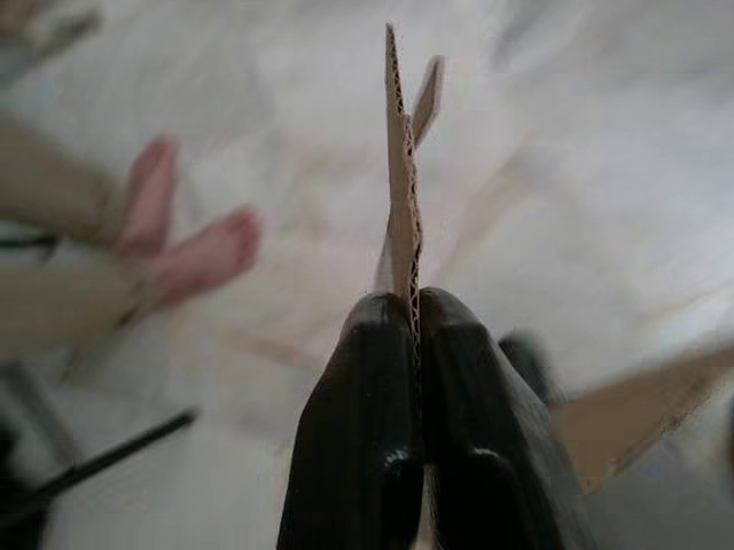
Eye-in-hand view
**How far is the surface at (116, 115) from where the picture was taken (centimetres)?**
I'd estimate 84.6 cm.

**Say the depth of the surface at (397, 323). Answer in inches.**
It's about 2.9 in away.

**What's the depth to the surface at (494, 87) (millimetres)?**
Close to 651 mm.

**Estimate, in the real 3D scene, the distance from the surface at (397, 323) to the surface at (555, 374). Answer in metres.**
They're about 0.576 m apart.

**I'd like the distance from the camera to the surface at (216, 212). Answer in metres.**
It's 0.802 m away.

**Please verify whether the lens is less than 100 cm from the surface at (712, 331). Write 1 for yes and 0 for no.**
1

